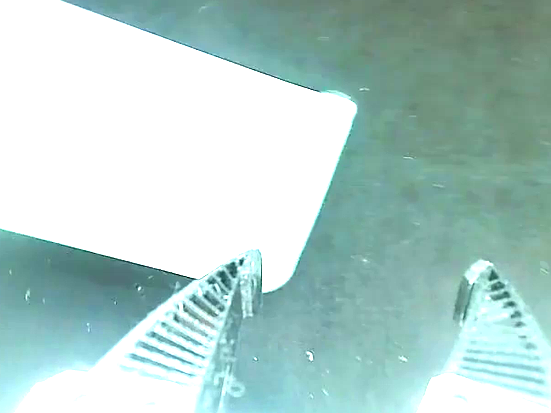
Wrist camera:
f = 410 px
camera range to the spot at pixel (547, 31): 261 millimeters
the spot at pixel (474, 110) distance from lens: 258 millimeters
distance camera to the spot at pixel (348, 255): 257 millimeters
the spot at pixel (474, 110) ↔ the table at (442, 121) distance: 22 millimeters
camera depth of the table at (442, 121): 259 millimeters
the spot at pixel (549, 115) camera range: 252 millimeters
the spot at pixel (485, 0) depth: 264 millimeters
